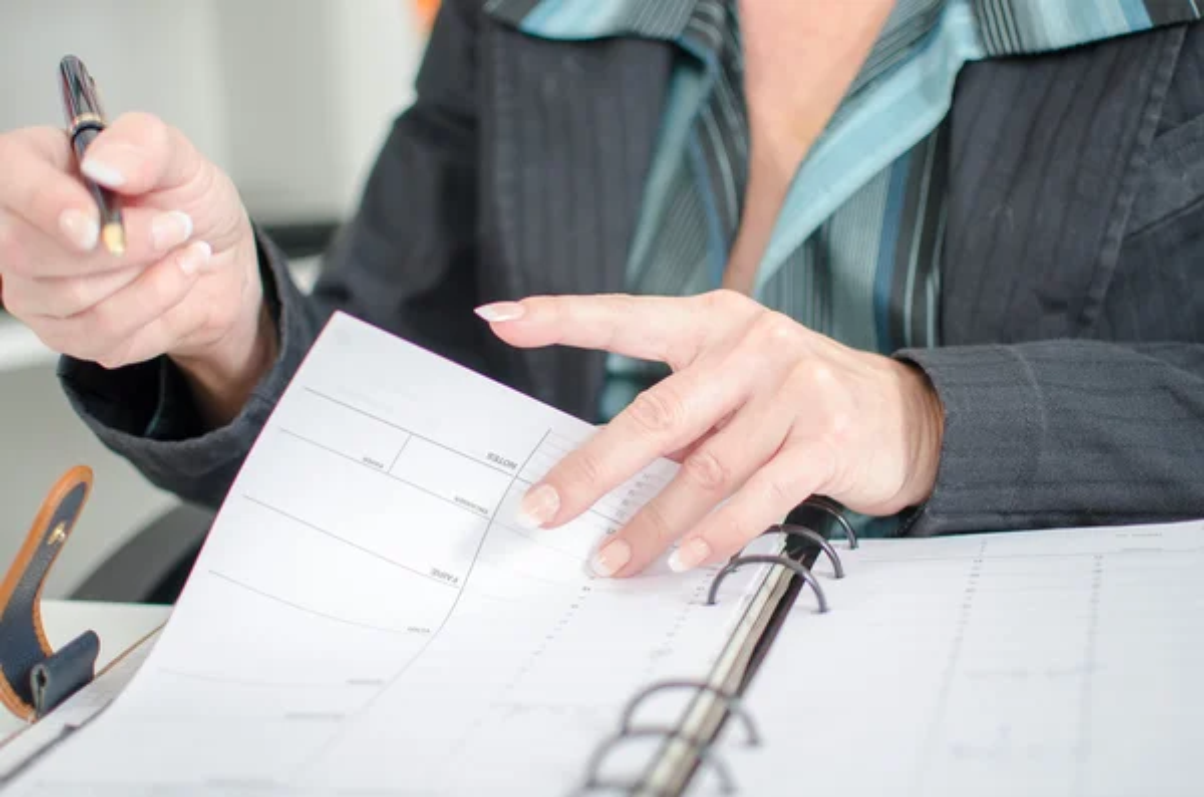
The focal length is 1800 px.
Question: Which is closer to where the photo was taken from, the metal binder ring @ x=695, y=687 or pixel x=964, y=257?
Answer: The metal binder ring @ x=695, y=687.

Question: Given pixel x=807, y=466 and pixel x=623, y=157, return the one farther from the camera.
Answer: Pixel x=623, y=157.

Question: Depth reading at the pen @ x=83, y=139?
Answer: 70.5 centimeters.

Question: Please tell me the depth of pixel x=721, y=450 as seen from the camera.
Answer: 73.7 centimeters.

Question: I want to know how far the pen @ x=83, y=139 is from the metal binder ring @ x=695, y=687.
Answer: 32.2 centimeters.

